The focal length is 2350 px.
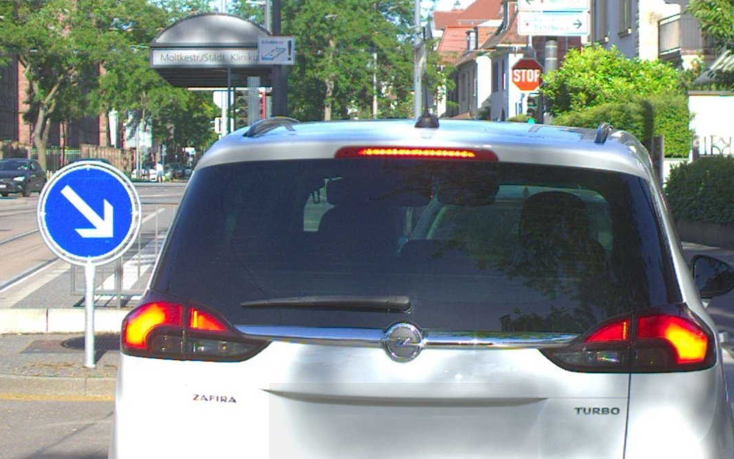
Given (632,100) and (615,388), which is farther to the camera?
(632,100)

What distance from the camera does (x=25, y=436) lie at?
1271cm

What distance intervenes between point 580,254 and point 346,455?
2.72ft

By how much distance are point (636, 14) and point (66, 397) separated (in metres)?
57.9

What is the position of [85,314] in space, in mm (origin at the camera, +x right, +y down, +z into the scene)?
(-2127, 641, 17762)

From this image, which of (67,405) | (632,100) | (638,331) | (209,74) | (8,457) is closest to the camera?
(638,331)

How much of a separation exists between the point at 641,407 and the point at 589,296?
12.8 inches

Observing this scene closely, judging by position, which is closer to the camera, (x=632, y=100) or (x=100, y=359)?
(x=100, y=359)

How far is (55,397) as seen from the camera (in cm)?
1448

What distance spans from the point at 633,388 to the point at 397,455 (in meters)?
0.65

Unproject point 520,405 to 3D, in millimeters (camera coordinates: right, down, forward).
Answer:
(405, 461, 6211)

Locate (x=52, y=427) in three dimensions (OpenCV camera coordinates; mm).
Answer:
(-1736, 1080, 12972)

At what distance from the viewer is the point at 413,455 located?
6.26 metres

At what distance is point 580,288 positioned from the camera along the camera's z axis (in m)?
6.30

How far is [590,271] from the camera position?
20.6 ft

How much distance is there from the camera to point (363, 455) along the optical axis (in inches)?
248

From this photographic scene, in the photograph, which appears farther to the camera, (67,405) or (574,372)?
(67,405)

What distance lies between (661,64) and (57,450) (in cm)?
4851

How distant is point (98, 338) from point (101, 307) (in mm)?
637

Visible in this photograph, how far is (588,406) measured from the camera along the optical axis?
621 cm

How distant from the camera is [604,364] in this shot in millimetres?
6179

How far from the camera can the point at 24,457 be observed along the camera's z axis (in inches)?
463

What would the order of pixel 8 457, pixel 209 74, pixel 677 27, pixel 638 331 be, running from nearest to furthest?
pixel 638 331
pixel 8 457
pixel 209 74
pixel 677 27
